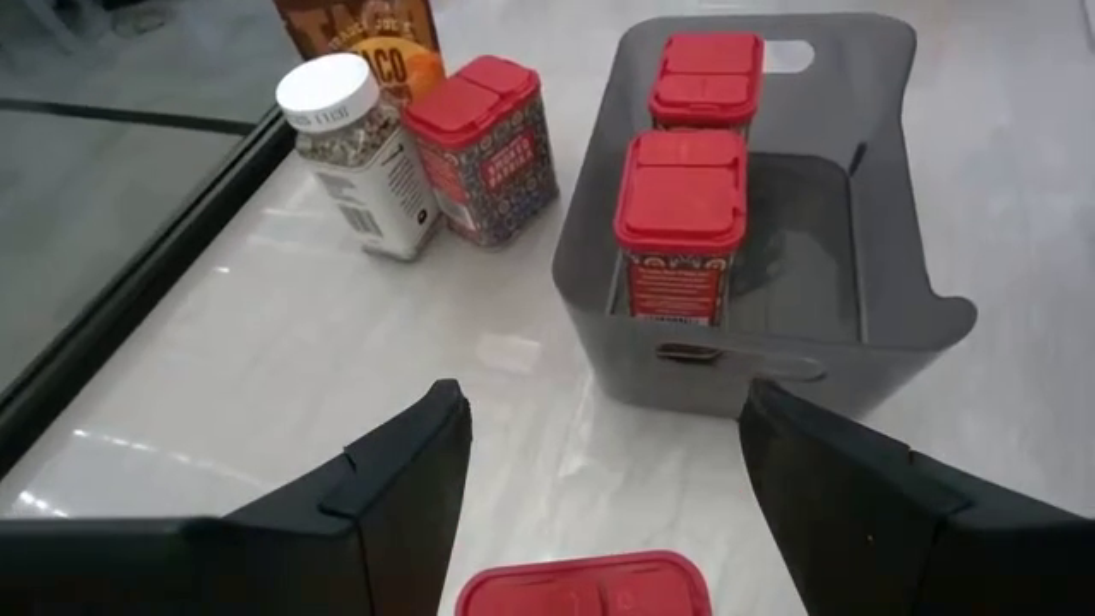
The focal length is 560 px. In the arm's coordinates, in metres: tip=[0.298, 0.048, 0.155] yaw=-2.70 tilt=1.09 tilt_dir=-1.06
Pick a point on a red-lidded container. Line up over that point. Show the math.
Red-lidded container: pixel (582, 587)
Going straight down, the gripper lands: below the picture
Gap right in the picture ≈ -0.010 m
Gap up in the picture ≈ -0.017 m (as if seen from straight overhead; perspective puts the point's pixel above the landing spot)
Picture right, in the arm's axes = (cos(yaw), sin(yaw)) = (cos(-2.70), sin(-2.70)) = (-0.904, -0.427)
Picture up, in the arm's axes = (-sin(yaw), cos(yaw)) = (0.427, -0.904)
Move = gap right · picture right + gap up · picture up = -0.010 · (-0.904, -0.427) + (-0.017) · (0.427, -0.904) = (0.002, 0.020) m
Goal = tip + move = (0.298, 0.048) + (0.002, 0.020) = (0.300, 0.068) m
Distance to move = √(0.002² + 0.020²) = 0.02010 m
Lined up to begin with (within 0.02 m)? 0.02010 ≥ 0.02, so no
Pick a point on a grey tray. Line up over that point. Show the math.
Grey tray: pixel (890, 325)
Going straight down, the gripper lands: below the picture
Gap right in the picture ≈ 0.135 m
Gap up in the picture ≈ 0.113 m
Picture right, in the arm's axes = (cos(yaw), sin(yaw)) = (cos(-2.70), sin(-2.70)) = (-0.904, -0.427)
Picture up, in the arm's axes = (-sin(yaw), cos(yaw)) = (0.427, -0.904)
Move = gap right · picture right + gap up · picture up = 0.135 · (-0.904, -0.427) + 0.113 · (0.427, -0.904) = (-0.074, -0.160) m
Goal = tip + move = (0.298, 0.048) + (-0.074, -0.160) = (0.224, -0.112) m
Distance to move = √((-0.074)² + (-0.160)²) = 0.176 m
Lined up to begin with (within 0.02 m)? 0.176 ≥ 0.02, so no
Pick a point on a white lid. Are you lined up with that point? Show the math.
White lid: pixel (325, 91)
Going straight down, the gripper lands: below the picture
Gap right in the picture ≈ -0.128 m
Gap up in the picture ≈ 0.211 m
Picture right, in the arm's axes = (cos(yaw), sin(yaw)) = (cos(-2.70), sin(-2.70)) = (-0.904, -0.427)
Picture up, in the arm's axes = (-sin(yaw), cos(yaw)) = (0.427, -0.904)
Move = gap right · picture right + gap up · picture up = -0.128 · (-0.904, -0.427) + 0.211 · (0.427, -0.904) = (0.206, -0.136) m
Goal = tip + move = (0.298, 0.048) + (0.206, -0.136) = (0.504, -0.088) m
Distance to move = √(0.206² + (-0.136)²) = 0.247 m
Lined up (within 0.02 m)? 0.247 ≥ 0.02, so no
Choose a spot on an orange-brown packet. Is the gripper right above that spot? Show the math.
Orange-brown packet: pixel (358, 26)
Going straight down, the gripper lands: below the picture
Gap right in the picture ≈ -0.130 m
Gap up in the picture ≈ 0.293 m
Picture right, in the arm's axes = (cos(yaw), sin(yaw)) = (cos(-2.70), sin(-2.70)) = (-0.904, -0.427)
Picture up, in the arm's axes = (-sin(yaw), cos(yaw)) = (0.427, -0.904)
Move = gap right · picture right + gap up · picture up = -0.130 · (-0.904, -0.427) + 0.293 · (0.427, -0.904) = (0.243, -0.209) m
Goal = tip + move = (0.298, 0.048) + (0.243, -0.209) = (0.541, -0.161) m
Distance to move = √(0.243² + (-0.209)²) = 0.321 m
Lined up (within 0.02 m)? 0.321 ≥ 0.02, so no
